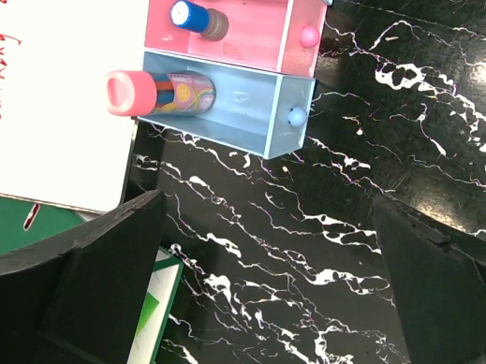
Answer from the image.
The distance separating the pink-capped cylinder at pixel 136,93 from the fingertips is 21.8 centimetres.
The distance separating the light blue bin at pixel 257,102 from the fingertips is 26.1 centimetres.
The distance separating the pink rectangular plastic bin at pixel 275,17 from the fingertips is 28.0 centimetres.
